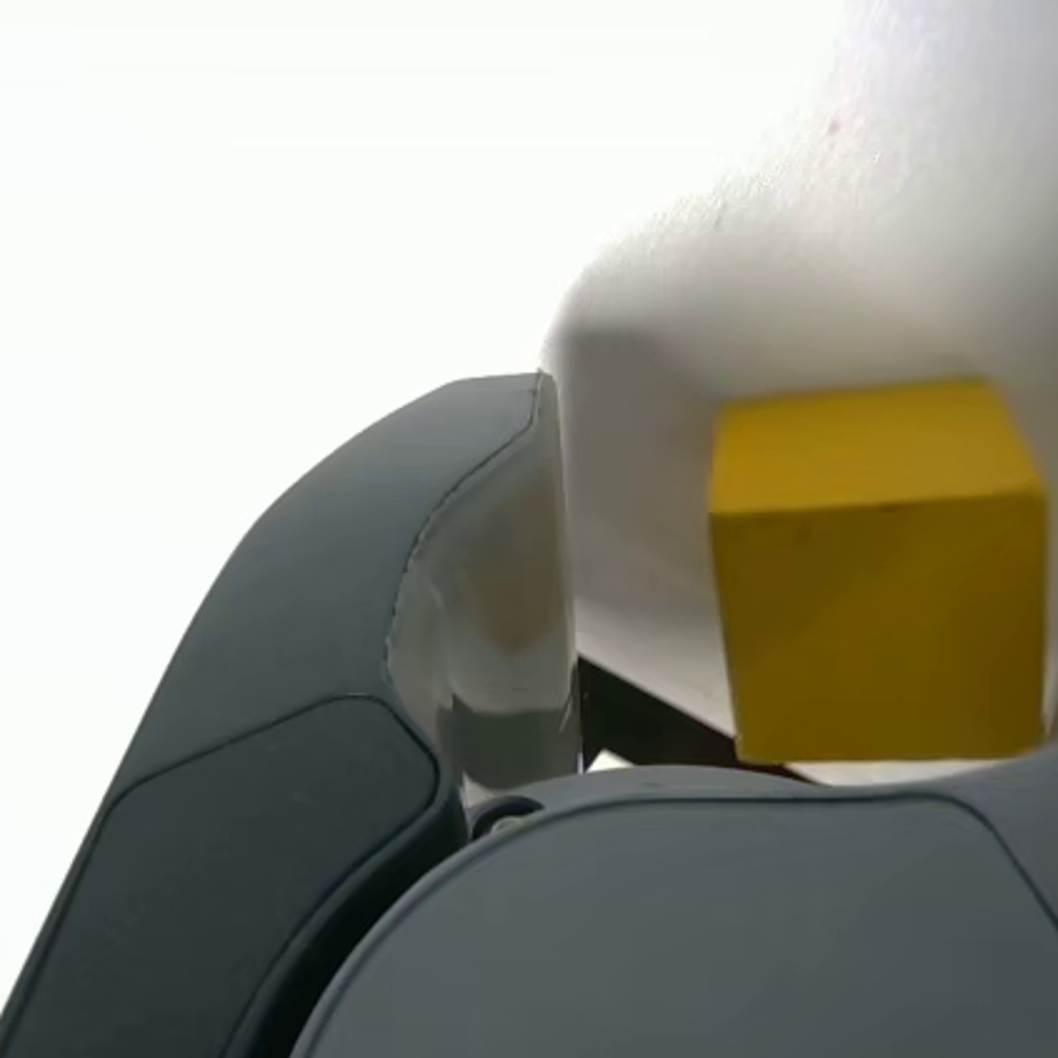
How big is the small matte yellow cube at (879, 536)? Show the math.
True span ≈ 5.4 cm
Endpoints: (875, 388), (885, 758)
Span in the image = √((885 − 875)² + (758 − 388)²) = 370 px
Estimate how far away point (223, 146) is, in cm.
15.7
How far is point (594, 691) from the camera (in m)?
0.188
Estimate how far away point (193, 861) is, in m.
0.066
